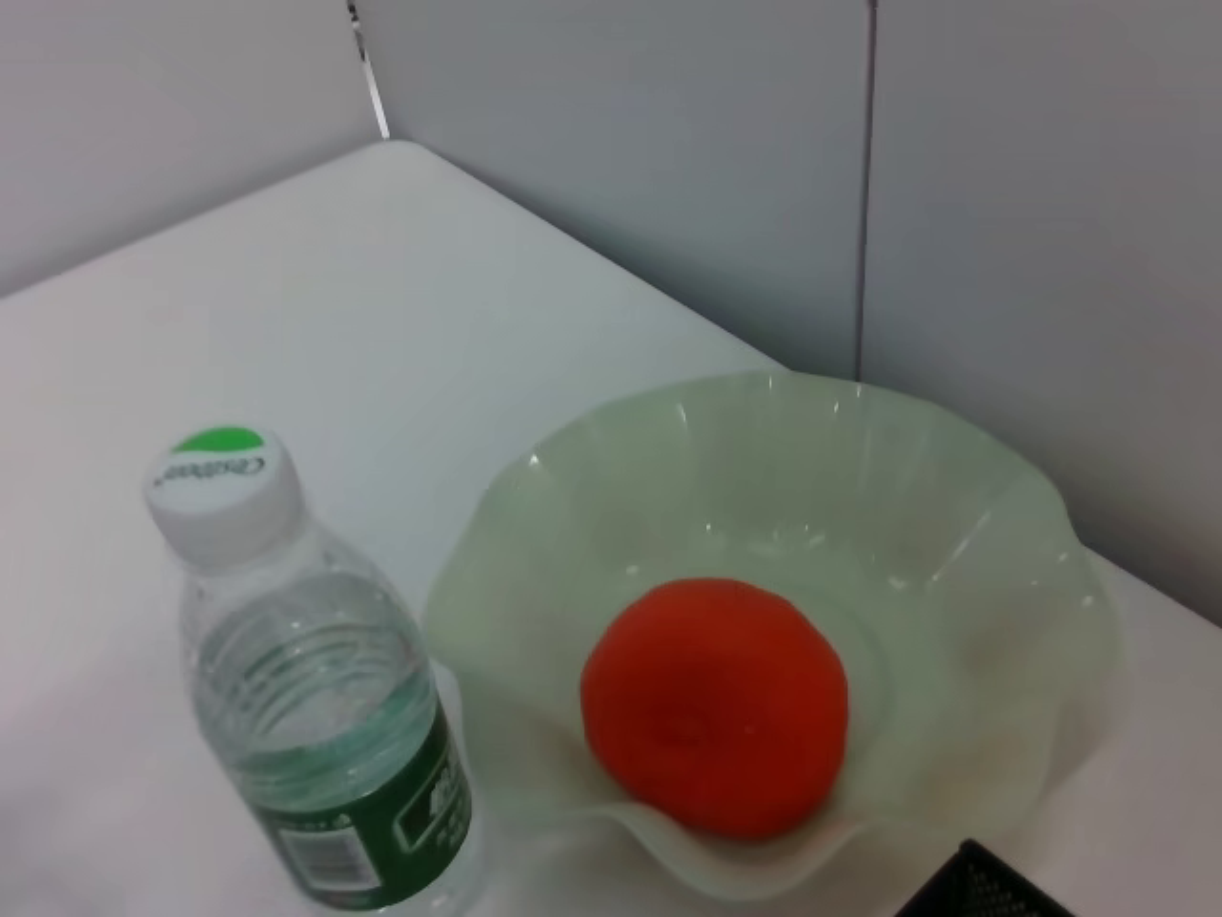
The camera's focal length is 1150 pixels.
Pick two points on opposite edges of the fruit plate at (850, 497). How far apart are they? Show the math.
Physical size ≈ 20.7 cm
Edge pixels: (467, 710), (1078, 543)
Apparent size = √((1078 - 467)² + (710 - 543)²) = 633 px
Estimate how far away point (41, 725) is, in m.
0.434
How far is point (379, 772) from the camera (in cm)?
30.3
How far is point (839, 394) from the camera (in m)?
0.440
